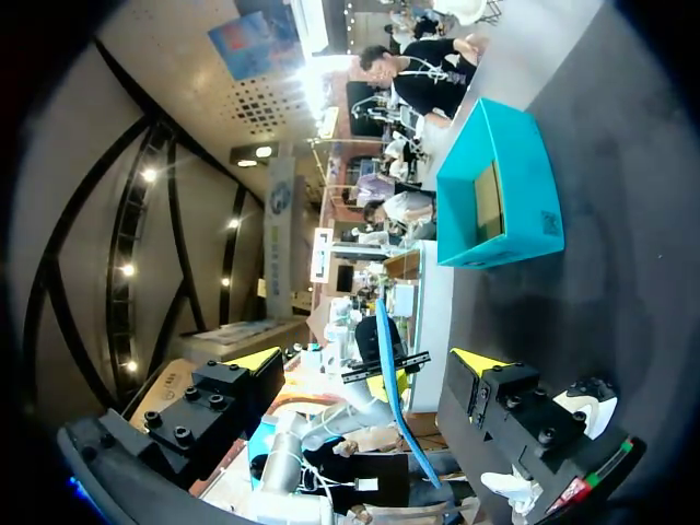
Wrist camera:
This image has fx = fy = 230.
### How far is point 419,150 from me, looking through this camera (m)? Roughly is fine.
Approximately 4.12 metres.

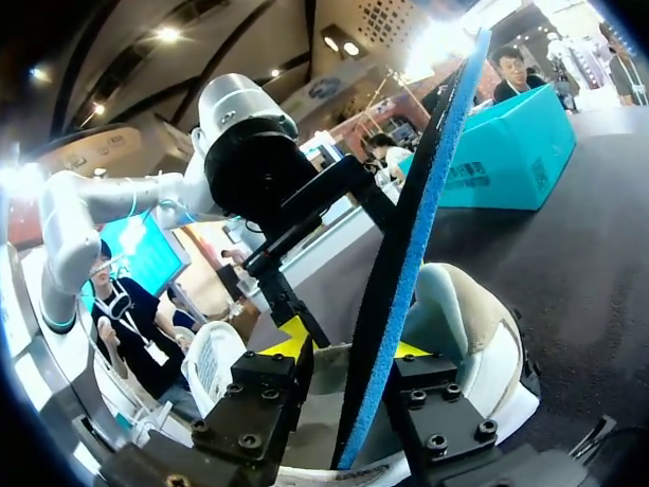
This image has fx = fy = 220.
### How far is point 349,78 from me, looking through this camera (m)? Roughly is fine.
Approximately 5.09 metres.

